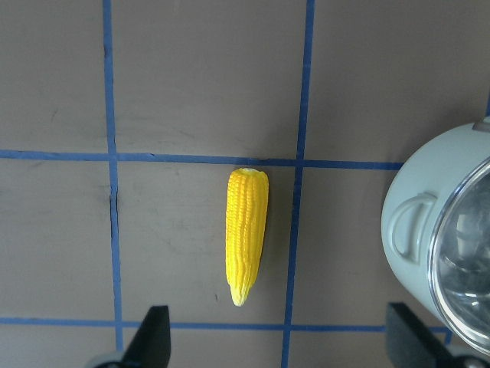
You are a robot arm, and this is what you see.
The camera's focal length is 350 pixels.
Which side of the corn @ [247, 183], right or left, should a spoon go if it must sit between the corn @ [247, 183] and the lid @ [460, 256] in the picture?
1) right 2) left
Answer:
1
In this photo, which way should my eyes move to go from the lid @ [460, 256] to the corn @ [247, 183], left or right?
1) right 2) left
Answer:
2
